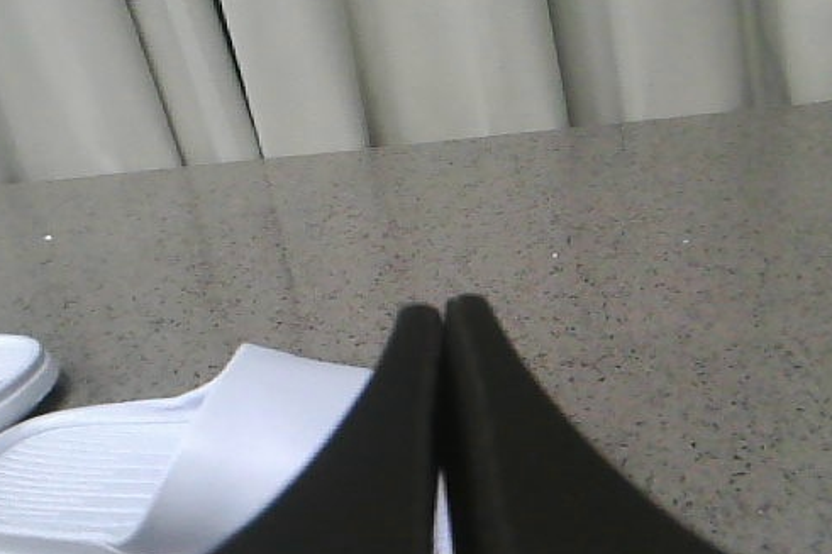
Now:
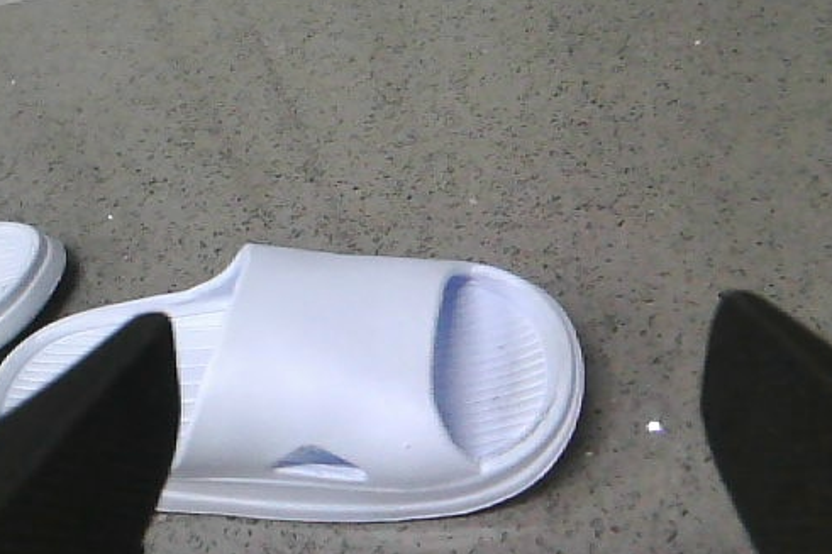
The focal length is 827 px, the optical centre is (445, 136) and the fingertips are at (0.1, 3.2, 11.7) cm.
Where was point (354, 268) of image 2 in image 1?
[340, 375]
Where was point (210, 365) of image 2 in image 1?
[178, 451]
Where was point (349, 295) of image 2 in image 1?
[332, 391]
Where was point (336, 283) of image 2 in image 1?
[321, 387]
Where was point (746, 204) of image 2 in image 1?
[723, 370]
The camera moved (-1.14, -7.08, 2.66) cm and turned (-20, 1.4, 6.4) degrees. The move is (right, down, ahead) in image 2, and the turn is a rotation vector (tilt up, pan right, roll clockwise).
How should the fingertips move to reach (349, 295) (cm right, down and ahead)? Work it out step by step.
In image 1: (332, 391)
Lens distortion: small
Without the rotation = (332, 391) rotated by (20, -1.4, -6.4) degrees = (329, 107)
Parallax in y = 107 - 295 = -188 px
Pixels from centre = 107 - 136 = -29 px
Depth = (focal length · move down - pixels from centre · move ahead) / parallax = (827 · (-7.08) - (-29) · 2.66) / (-188) = (-5855.16 - (-77.14)) / (-188) = -5778.02 / (-188) = 30.7 cm
Right of the camera = (x - centre x) · depth / focal length = (349 - 445) · 30.7 / 827 = -3.6 cm
Down from the camera = (y - centre y) · depth / focal length = (295 - 136) · 30.7 / 827 = 5.9 cm
Offset = (right, down, depth) - fingertips = (-3.6, 5.9, 30.7) - (0.1, 3.2, 11.7) = (-3.7, 2.7, 19.0) cm
Would the fingertips close on that exact spot? no
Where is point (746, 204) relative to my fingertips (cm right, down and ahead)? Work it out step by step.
In image 1: (723, 370)
Lens distortion: small
Without the rotation = (723, 370) rotated by (20, -1.4, -6.4) degrees = (700, 45)
Parallax in y = 45 - 204 = -159 px
Pixels from centre = 45 - 136 = -91 px
Depth = (focal length · move down - pixels from centre · move ahead) / parallax = (827 · (-7.08) - (-91) · 2.66) / (-159) = (-5855.16 - (-242.06)) / (-159) = -5613.1 / (-159) = 35.3 cm
Right of the camera = (x - centre x) · depth / focal length = (746 - 445) · 35.3 / 827 = 12.8 cm
Down from the camera = (y - centre y) · depth / focal length = (204 - 136) · 35.3 / 827 = 2.9 cm
Offset = (right, down, depth) - fingertips = (12.8, 2.9, 35.3) - (0.1, 3.2, 11.7) = (12.7, -0.3, 23.6) cm
Would the fingertips close on that exact spot? no
